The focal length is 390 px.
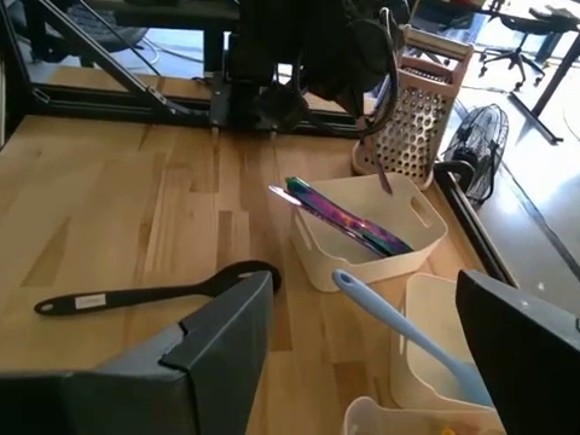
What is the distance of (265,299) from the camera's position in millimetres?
96

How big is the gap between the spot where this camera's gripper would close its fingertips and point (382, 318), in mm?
288

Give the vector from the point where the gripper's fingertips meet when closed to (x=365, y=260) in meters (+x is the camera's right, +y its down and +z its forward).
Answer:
(0.088, 0.044, 0.455)

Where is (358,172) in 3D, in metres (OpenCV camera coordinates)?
(0.124, -0.081, 0.696)

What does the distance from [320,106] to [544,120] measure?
3016mm

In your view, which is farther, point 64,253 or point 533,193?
point 533,193

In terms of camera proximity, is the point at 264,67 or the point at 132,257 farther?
the point at 264,67

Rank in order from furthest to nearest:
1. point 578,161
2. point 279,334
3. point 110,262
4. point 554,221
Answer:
point 578,161
point 554,221
point 110,262
point 279,334

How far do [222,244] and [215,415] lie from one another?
497mm

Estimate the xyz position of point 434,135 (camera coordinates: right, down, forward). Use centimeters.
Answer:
(23.9, -13.5, 62.5)

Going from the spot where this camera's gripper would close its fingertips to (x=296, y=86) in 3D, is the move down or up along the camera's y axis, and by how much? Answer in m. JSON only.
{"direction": "up", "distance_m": 0.145}

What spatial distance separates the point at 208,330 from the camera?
0.235ft

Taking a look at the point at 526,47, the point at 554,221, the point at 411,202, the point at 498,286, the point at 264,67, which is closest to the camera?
the point at 498,286

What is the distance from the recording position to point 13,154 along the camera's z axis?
2.091 feet

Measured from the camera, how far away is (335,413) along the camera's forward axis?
41.1 centimetres

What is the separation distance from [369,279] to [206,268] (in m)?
0.216

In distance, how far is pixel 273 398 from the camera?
0.416 m

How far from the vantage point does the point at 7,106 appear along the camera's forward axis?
2.231 feet

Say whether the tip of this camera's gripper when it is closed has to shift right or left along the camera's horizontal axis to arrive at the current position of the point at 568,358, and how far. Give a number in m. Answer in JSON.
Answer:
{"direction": "right", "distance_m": 0.023}

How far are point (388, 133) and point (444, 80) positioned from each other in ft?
0.388

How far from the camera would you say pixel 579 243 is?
1.978 m

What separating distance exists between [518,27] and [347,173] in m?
2.469

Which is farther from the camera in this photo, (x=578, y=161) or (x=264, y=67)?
(x=578, y=161)

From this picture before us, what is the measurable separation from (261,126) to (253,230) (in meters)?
0.265

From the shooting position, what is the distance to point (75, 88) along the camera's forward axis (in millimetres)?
762

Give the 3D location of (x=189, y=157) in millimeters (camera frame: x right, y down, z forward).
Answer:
(-169, -102, 690)

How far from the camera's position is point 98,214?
0.571 meters
